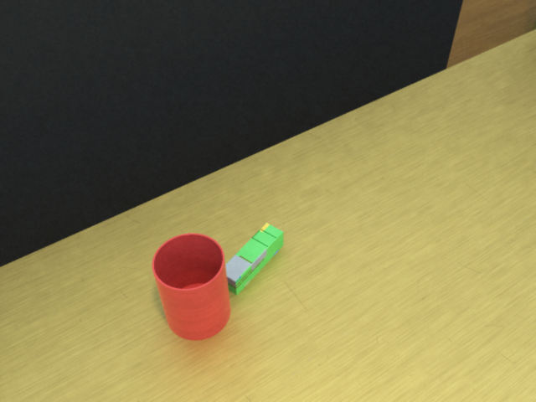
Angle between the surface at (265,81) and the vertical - 0 degrees
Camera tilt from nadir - 44 degrees
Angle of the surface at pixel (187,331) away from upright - 0 degrees
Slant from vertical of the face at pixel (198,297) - 0 degrees
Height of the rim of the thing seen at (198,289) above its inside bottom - 4.0 in
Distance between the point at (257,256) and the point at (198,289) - 5.7 in
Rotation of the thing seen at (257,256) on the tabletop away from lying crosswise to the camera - 53 degrees
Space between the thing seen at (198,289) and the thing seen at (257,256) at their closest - 0.3 in
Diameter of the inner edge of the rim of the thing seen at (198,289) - 3.2 in
